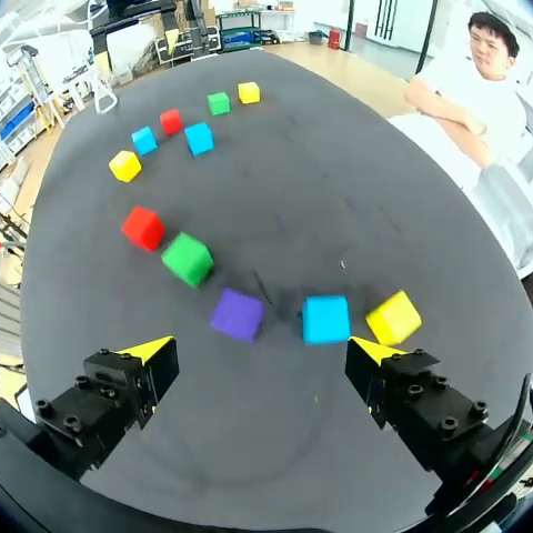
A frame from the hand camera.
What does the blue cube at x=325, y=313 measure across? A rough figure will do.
Approximately 3 centimeters.
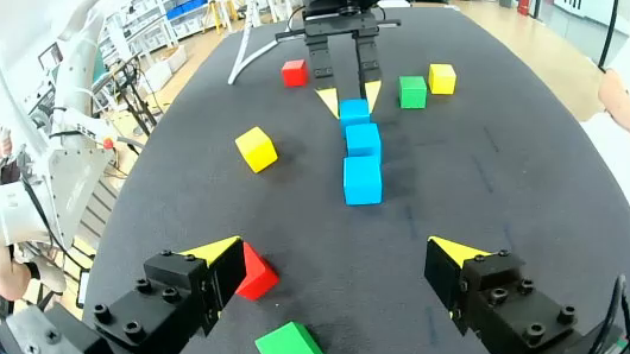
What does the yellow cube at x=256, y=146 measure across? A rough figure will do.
Approximately 3 centimeters.
